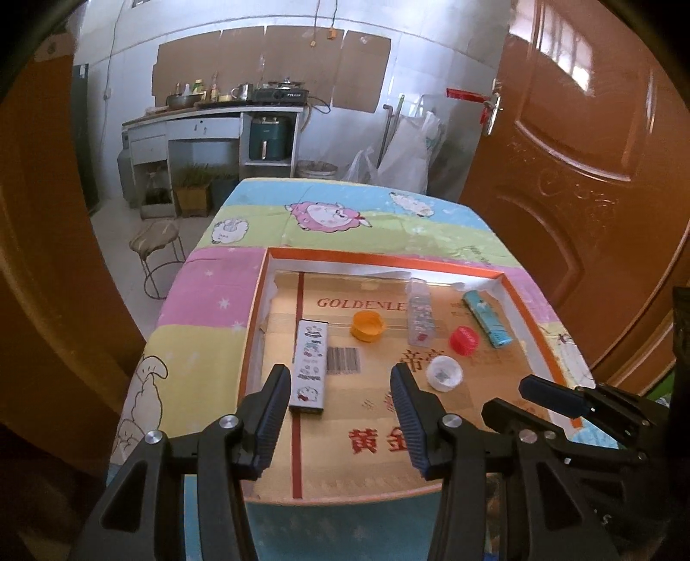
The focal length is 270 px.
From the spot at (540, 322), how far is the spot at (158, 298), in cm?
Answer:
The distance is about 135.2 cm.
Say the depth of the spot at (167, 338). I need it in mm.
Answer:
The camera is 196 mm from the spot at (167, 338).
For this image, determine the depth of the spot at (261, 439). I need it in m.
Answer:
Depth: 0.074 m.
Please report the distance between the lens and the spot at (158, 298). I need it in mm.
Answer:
Close to 1020 mm.
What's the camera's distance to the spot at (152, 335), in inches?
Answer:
Around 7.7 in.
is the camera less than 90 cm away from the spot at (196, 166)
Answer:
No
